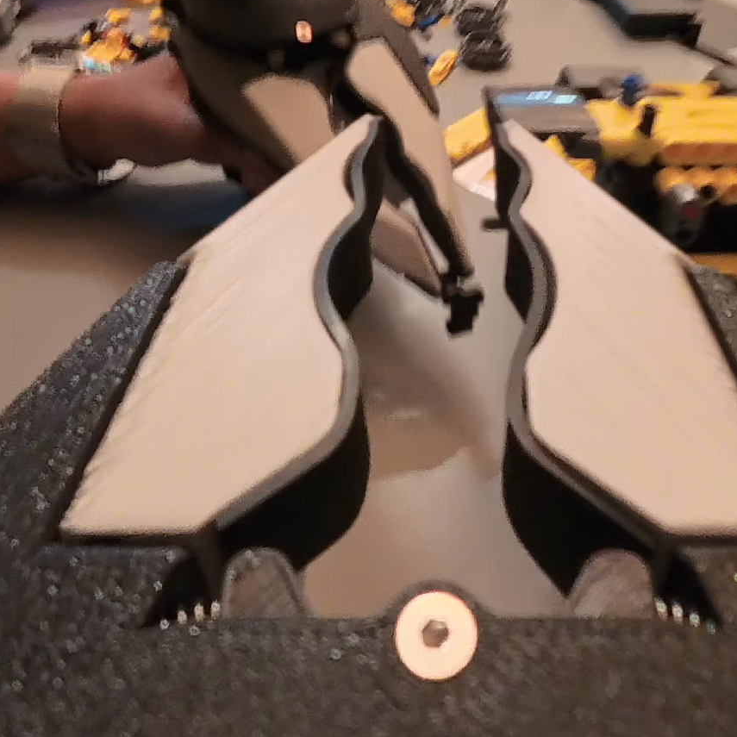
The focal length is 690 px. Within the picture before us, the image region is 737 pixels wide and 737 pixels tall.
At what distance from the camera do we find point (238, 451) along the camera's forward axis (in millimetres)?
76

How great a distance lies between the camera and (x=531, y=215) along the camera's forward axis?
0.328ft

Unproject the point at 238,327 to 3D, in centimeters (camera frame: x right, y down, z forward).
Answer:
(-1.5, -0.6, 8.8)

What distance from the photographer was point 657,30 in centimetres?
47.8

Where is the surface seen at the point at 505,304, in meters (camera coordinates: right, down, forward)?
(0.061, -0.030, 0.300)

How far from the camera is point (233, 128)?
0.24 m

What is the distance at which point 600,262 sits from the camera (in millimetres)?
91

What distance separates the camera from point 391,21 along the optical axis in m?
0.27

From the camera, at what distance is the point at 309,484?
7.4 centimetres

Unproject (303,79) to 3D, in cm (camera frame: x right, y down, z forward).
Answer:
(-2.4, -10.9, 24.7)

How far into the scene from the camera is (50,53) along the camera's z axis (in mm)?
481

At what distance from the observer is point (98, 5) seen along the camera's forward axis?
0.54 m
